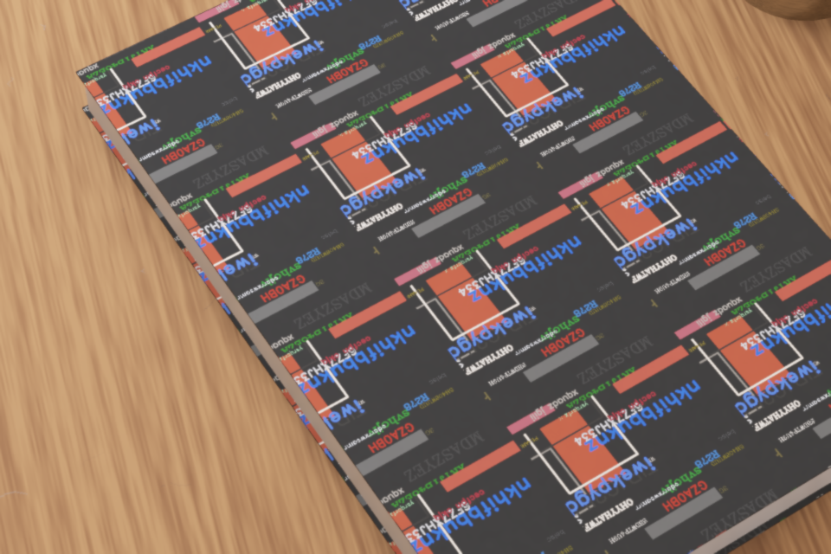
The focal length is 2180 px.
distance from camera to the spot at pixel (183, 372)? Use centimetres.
67.9 centimetres
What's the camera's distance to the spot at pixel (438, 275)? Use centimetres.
67.7 centimetres
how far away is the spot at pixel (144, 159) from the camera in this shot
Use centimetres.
69.9 centimetres
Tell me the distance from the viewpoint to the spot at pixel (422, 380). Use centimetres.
65.6 centimetres
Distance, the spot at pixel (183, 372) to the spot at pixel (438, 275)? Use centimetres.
8.5 centimetres
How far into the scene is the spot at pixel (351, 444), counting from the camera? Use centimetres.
64.3 centimetres
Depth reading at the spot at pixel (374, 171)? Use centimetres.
69.8 centimetres
